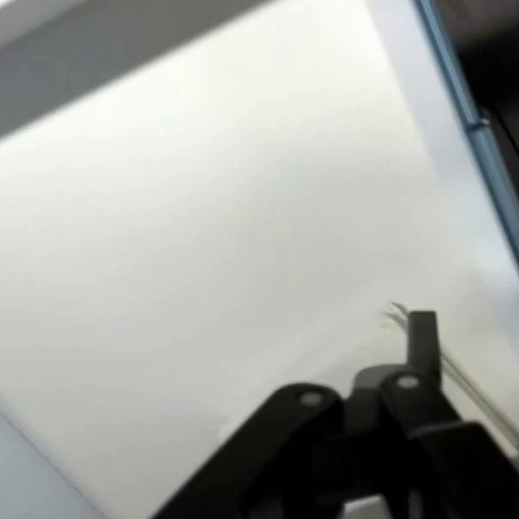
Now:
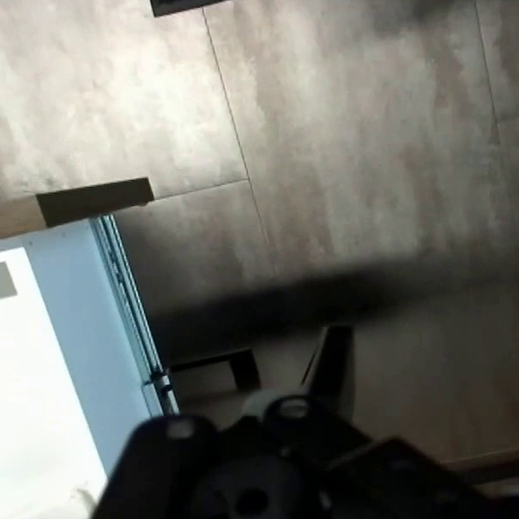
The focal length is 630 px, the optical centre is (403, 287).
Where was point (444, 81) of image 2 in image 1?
out of view
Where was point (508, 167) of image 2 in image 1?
out of view
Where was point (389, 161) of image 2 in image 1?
out of view
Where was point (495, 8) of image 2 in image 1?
out of view
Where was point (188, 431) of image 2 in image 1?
on the gripper
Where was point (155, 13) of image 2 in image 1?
out of view
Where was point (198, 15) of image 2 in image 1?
out of view
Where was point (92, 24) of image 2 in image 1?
out of view
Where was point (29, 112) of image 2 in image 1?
out of view
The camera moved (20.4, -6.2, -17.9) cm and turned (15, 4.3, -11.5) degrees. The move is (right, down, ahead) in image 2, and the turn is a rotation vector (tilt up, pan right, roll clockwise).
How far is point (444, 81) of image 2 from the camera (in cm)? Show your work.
Same point in image 1: out of view, so can't triangulate
Depth by eye ≈ 110.5 cm
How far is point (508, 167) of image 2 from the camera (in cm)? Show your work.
Same point in image 1: out of view, so can't triangulate
Depth by eye ≈ 114.1 cm
